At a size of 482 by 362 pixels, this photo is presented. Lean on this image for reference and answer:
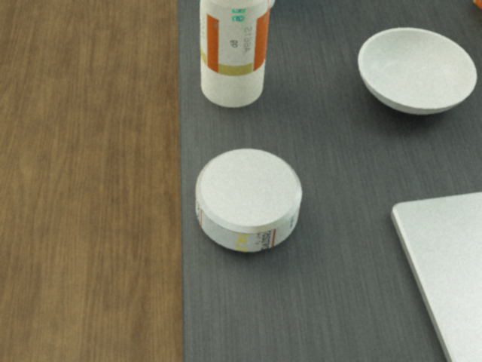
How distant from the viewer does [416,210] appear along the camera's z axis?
54.9 centimetres

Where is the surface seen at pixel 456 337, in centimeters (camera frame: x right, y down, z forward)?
(15.6, 11.3, 48.0)

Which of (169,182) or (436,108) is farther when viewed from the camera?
(169,182)

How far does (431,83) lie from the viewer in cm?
65.5

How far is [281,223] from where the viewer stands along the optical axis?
20.13 inches

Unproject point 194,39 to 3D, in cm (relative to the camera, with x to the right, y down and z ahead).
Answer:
(-4.8, -14.7, 68.8)

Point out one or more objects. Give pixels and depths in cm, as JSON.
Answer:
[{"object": "bowl", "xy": [416, 70], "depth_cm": 66.6}]

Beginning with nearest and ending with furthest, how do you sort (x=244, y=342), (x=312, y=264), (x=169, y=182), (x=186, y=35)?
1. (x=244, y=342)
2. (x=312, y=264)
3. (x=186, y=35)
4. (x=169, y=182)

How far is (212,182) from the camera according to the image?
53.0 centimetres

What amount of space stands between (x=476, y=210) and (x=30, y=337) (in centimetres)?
101.2

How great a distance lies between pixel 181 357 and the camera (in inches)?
50.84

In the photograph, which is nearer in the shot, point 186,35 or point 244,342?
point 244,342

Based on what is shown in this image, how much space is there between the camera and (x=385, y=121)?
626mm

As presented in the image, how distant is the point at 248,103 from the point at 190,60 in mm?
83

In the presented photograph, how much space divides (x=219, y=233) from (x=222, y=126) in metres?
0.134

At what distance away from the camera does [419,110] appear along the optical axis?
23.64 inches

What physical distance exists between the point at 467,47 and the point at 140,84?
1174 millimetres

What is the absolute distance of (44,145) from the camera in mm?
1610
